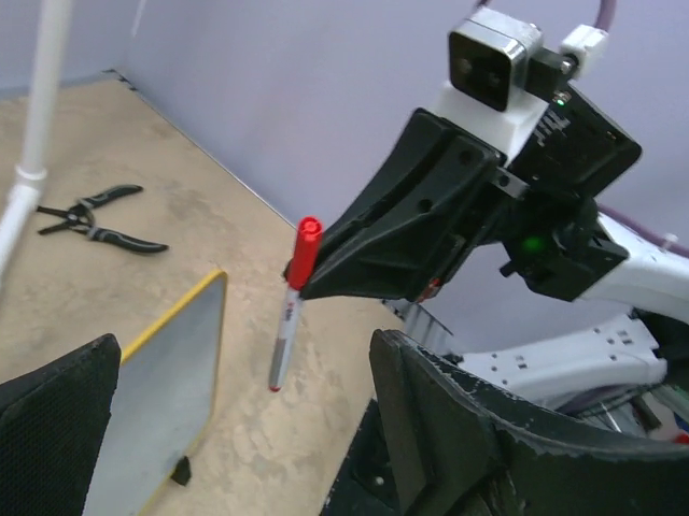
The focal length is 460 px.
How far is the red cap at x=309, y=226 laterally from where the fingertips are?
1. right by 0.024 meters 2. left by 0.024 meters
1
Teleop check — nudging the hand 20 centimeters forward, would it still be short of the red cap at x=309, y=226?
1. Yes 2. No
2
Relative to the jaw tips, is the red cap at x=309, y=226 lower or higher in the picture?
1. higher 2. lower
1
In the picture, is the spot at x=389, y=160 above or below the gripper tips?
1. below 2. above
2
